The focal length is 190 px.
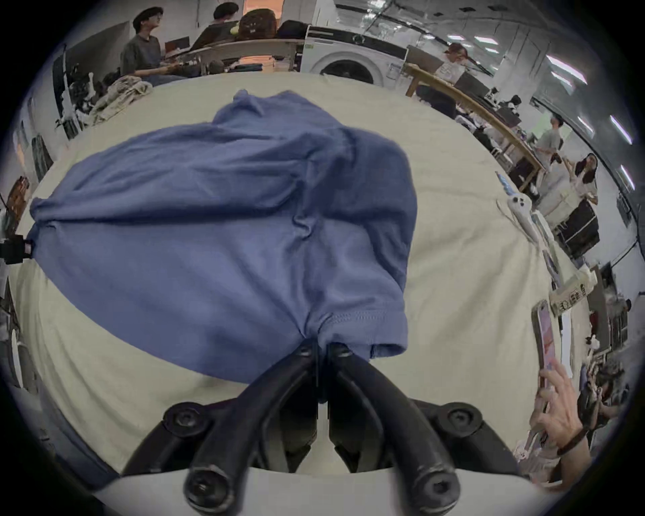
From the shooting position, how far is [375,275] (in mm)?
122

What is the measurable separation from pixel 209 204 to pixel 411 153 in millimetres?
287

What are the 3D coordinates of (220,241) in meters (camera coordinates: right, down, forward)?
(-0.075, -0.012, 0.127)

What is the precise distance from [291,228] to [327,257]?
3.6cm

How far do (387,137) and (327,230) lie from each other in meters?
0.239

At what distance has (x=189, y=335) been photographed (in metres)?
0.097

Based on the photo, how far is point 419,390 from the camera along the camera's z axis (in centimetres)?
10.5

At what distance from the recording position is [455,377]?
112mm

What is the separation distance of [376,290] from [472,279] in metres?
0.131

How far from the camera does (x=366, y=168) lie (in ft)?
0.449

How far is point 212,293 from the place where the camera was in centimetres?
11.0

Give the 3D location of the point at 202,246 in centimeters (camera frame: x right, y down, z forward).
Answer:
(-8.9, -0.9, 12.3)

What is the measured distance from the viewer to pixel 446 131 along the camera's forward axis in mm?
397

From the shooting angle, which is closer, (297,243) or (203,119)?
(297,243)

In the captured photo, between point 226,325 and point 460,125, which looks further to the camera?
point 460,125

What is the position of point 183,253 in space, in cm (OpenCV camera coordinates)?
(-10.3, -0.3, 11.8)

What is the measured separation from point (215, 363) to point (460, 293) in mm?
207

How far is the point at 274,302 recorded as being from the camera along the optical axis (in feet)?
0.373

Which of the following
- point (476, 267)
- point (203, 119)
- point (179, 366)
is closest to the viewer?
point (179, 366)

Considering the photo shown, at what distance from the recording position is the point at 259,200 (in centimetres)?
14.2

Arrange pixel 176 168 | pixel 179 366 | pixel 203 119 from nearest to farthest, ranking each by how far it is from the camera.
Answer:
1. pixel 179 366
2. pixel 176 168
3. pixel 203 119

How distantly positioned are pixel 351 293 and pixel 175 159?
227 mm
